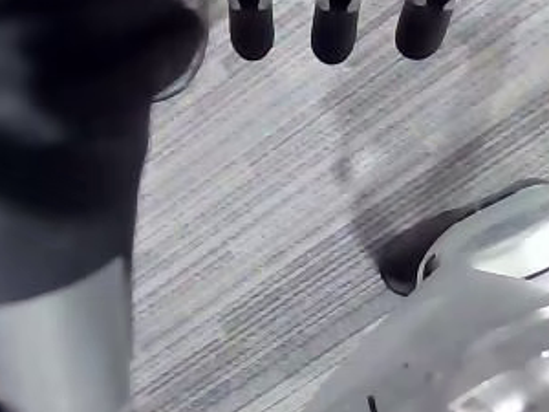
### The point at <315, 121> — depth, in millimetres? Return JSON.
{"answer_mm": 634}

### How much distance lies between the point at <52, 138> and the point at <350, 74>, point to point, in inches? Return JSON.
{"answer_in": 23.5}

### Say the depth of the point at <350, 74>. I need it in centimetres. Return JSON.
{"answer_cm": 62.9}

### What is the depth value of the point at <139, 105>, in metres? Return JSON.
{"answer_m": 0.064}

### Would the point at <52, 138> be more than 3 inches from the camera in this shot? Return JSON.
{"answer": false}

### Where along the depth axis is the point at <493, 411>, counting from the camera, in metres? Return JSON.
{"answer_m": 0.139}

